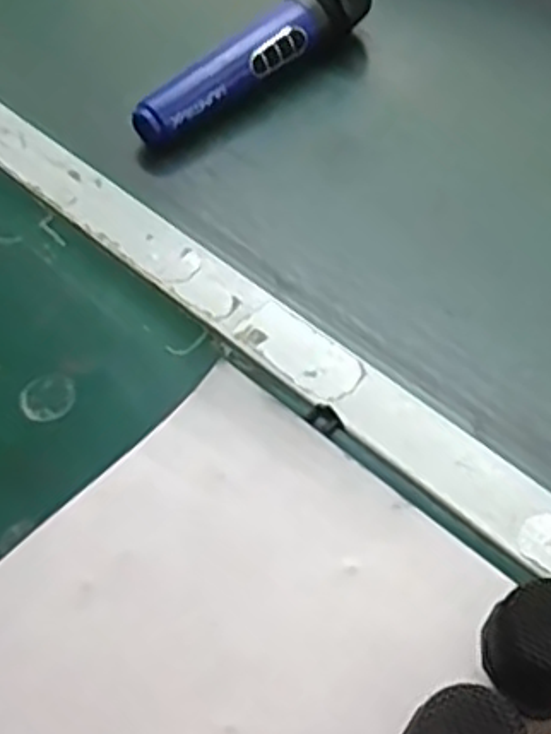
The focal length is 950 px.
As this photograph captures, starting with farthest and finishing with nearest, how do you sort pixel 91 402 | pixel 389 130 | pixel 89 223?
1. pixel 389 130
2. pixel 89 223
3. pixel 91 402

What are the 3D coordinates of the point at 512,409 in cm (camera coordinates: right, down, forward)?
(12.5, 2.2, 49.8)

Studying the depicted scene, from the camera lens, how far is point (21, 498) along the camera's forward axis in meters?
0.473

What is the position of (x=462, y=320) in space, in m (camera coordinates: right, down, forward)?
(0.108, -0.027, 0.541)

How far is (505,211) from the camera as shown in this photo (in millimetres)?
594

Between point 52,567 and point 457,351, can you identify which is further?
point 457,351

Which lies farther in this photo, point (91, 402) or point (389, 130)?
point (389, 130)

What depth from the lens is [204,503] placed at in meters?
0.466

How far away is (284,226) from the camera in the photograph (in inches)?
22.81

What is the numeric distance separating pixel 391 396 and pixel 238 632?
142 mm

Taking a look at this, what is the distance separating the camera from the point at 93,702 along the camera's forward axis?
0.415m

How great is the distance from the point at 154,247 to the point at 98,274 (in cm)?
3.7

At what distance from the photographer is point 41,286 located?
1.833 feet

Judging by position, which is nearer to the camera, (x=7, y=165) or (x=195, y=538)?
(x=195, y=538)

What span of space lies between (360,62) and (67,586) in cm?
43.5

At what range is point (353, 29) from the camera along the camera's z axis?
2.279 feet

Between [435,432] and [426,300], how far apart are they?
0.332 ft

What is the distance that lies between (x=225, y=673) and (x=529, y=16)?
1.846ft

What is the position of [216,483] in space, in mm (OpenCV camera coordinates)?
(-28, 56, 472)

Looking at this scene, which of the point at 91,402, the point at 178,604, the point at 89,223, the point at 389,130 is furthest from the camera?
the point at 389,130

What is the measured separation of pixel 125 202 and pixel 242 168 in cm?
7.8

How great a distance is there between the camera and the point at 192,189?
0.612 metres

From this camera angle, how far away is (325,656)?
418 mm
